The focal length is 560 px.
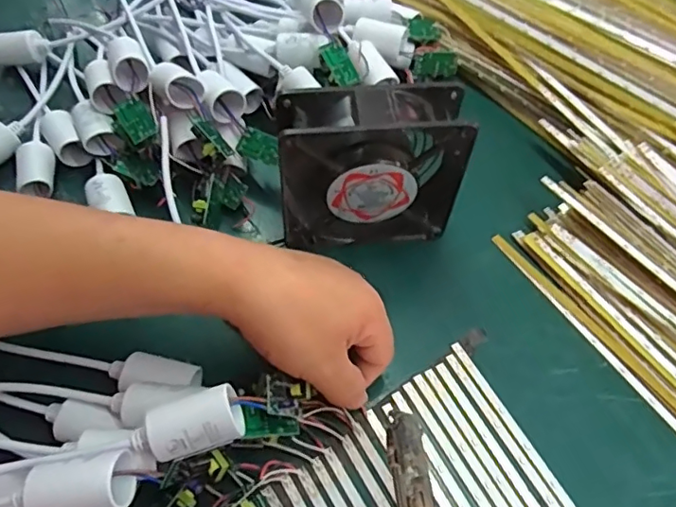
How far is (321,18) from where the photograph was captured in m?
0.446

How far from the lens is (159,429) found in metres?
0.270

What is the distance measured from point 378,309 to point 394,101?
12.6 centimetres

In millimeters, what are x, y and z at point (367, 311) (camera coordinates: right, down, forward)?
(16, 32, 308)

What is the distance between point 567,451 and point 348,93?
258 millimetres

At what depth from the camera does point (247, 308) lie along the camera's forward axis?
281mm

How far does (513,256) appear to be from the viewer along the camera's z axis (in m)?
0.419

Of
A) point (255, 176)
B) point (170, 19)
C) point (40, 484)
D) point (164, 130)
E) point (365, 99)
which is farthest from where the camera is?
point (170, 19)

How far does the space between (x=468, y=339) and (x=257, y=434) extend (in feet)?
0.507

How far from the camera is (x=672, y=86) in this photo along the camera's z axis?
455 millimetres

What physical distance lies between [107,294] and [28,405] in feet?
0.330

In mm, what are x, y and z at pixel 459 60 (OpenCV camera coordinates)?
(113, -180, 518)

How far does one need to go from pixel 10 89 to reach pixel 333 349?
41.5 centimetres

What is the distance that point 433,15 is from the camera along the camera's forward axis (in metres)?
0.528

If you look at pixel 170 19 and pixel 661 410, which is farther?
pixel 170 19

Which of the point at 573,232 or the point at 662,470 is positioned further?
the point at 573,232

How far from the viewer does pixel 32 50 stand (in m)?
0.505

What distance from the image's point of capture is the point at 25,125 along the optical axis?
1.510 feet

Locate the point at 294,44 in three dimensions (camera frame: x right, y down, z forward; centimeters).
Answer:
(-3.4, -16.7, 44.6)

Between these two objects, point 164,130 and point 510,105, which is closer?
point 164,130

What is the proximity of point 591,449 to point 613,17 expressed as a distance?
39.2 centimetres

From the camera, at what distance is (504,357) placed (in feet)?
1.229

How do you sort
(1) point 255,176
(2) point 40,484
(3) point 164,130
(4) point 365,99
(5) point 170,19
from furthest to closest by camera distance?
(5) point 170,19
(1) point 255,176
(3) point 164,130
(4) point 365,99
(2) point 40,484
